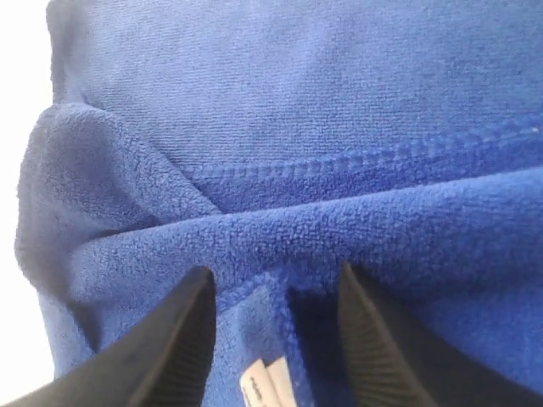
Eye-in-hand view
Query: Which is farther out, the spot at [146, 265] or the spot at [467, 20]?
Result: the spot at [146, 265]
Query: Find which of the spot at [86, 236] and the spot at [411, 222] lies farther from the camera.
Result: the spot at [86, 236]
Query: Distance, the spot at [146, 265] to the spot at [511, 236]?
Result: ~11.6 centimetres
